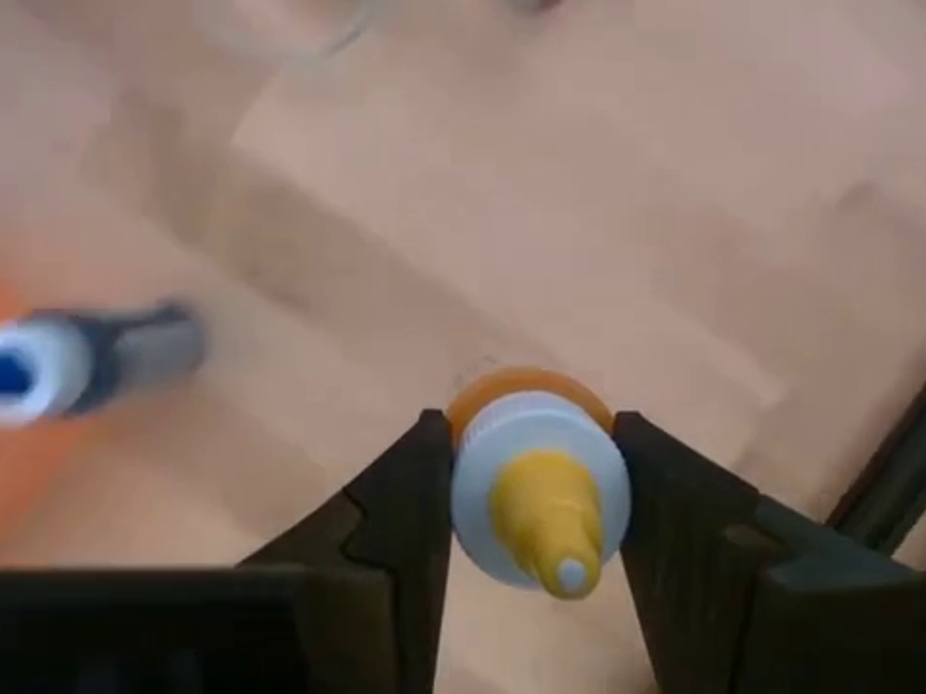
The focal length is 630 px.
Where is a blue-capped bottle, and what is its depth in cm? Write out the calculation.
Pixel: (53, 363)
Opposite edges: (56, 311), (75, 416)
Size in pixels = sqrt((75 - 56)**2 + (416 - 311)**2) = 107 px
Real size ~ 3.2 cm
Depth = focal length * real size / size in pixels = 630 * 3.2 / 107 = 18.8 cm
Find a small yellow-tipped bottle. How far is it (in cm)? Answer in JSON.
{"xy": [543, 484], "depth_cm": 8.1}
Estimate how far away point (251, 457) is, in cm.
27.4
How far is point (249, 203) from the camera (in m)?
0.264
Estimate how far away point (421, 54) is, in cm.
26.1
